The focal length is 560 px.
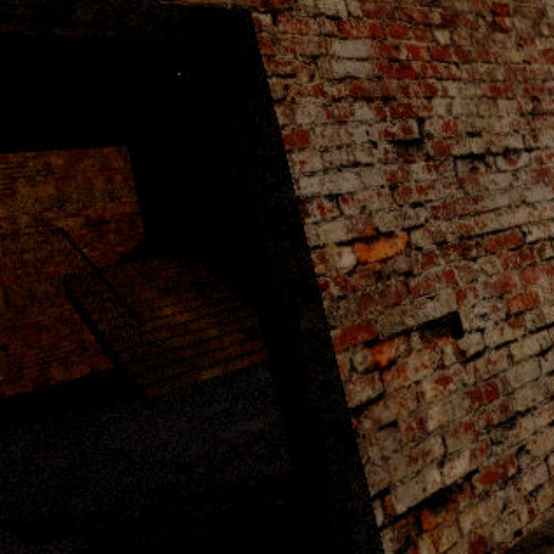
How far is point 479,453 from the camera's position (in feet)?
8.01

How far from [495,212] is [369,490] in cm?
142

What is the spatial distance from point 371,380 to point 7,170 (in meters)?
9.65

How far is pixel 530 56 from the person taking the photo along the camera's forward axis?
3194 mm

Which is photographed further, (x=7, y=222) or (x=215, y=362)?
(x=7, y=222)

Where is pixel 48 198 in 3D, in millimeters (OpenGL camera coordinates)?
(-4451, 1534, -10198)

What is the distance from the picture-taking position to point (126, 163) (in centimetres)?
1131

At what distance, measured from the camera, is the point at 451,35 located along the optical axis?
2780 mm

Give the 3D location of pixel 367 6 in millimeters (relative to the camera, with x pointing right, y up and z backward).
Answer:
(393, 1203, -2432)

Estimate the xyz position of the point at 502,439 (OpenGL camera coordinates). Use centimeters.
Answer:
(88, -63, -254)

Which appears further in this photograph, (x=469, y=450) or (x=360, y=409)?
(x=469, y=450)

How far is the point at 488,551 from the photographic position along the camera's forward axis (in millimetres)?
2388

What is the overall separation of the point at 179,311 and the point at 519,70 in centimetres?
628

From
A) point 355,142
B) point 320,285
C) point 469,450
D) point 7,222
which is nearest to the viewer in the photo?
point 320,285

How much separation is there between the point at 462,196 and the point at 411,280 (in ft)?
1.81

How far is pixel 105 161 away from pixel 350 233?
9896 mm

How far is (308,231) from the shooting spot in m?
2.05

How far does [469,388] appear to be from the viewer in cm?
246

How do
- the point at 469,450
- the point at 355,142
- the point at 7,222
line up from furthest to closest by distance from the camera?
the point at 7,222 > the point at 469,450 > the point at 355,142

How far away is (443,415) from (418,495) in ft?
1.03

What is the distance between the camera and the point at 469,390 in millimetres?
2459

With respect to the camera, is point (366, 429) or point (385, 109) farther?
point (385, 109)

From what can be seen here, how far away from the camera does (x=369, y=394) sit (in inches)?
83.7
